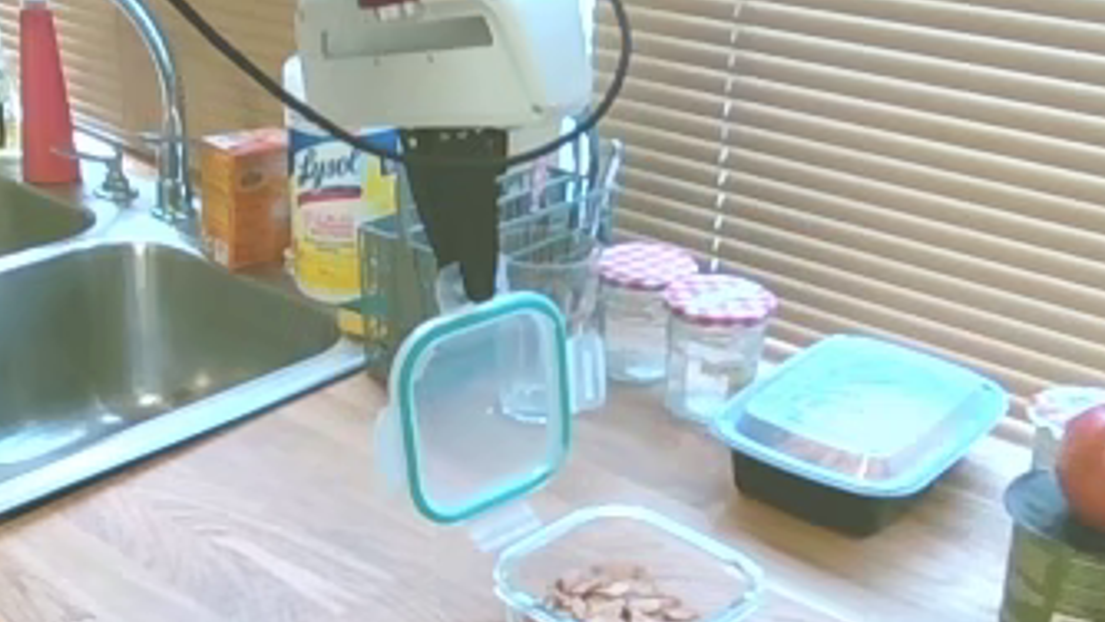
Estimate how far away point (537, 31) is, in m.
0.59
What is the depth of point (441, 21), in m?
0.63
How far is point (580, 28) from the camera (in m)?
0.60
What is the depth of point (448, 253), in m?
0.71
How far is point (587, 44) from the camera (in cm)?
60.8
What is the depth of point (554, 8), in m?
0.59
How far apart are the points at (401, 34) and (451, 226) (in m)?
0.10
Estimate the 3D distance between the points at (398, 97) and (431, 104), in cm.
2.7
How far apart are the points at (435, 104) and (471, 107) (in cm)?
2.8
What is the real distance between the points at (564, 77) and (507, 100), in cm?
3.1
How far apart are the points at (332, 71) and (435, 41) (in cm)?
9.2
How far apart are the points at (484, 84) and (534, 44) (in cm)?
4.3
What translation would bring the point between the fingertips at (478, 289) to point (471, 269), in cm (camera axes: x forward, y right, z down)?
-2.0, -0.4, -0.8
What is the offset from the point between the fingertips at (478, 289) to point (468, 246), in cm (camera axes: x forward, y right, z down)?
-2.6, -0.6, -2.0
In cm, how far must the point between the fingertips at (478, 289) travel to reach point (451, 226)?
4.1
